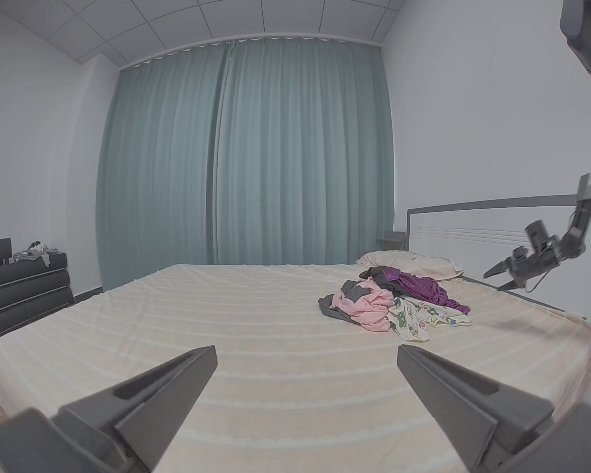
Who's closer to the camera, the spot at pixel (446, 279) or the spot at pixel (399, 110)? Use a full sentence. Depth-wise, of the spot at pixel (446, 279) and the spot at pixel (399, 110), the nearer is the spot at pixel (446, 279).
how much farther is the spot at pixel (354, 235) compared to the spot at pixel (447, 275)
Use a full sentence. The depth of the spot at pixel (354, 235) exceeds that of the spot at pixel (447, 275) by 93.9 cm.
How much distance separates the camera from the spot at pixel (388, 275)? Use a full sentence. Relative to the camera, the spot at pixel (388, 275) sits at a depth of 66.5 cm.
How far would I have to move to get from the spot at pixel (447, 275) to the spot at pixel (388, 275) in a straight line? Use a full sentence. The vector from the spot at pixel (447, 275) to the spot at pixel (388, 275) has a length of 60.0 cm.
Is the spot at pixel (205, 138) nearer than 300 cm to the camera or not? yes
